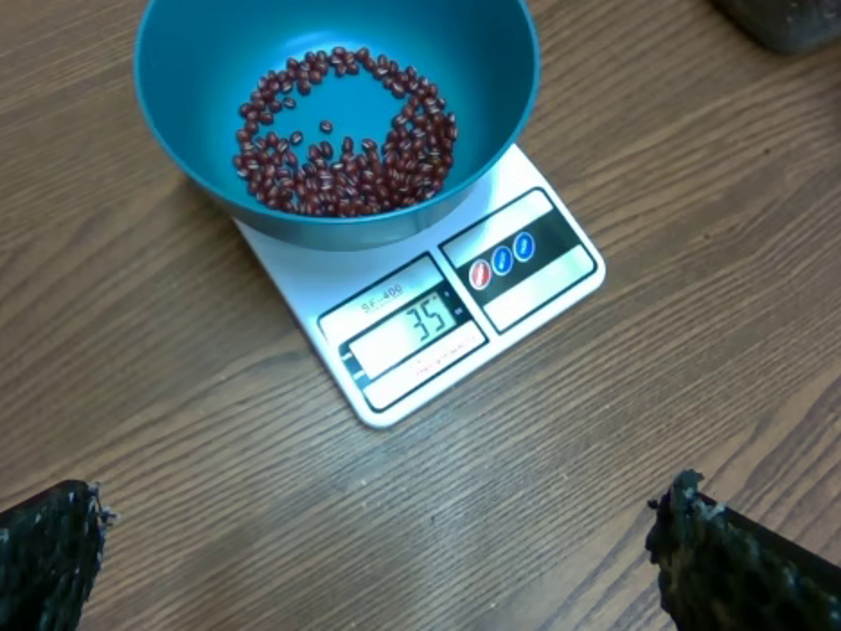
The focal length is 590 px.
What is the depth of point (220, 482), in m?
0.280
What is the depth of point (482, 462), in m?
0.287
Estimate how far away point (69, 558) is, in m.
0.087
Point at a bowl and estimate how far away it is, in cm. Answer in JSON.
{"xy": [223, 35], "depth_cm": 28.4}
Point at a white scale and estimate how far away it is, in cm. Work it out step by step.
Position in the image: (414, 306)
Endpoints: (306, 331), (543, 179)
Size in pixels = √((543 − 306)² + (331 − 179)²) = 282 px
Physical size ≈ 15.1 cm
Depth = focal length × physical size ÷ size in pixels = 590 × 15.1 ÷ 282 = 31.6 cm
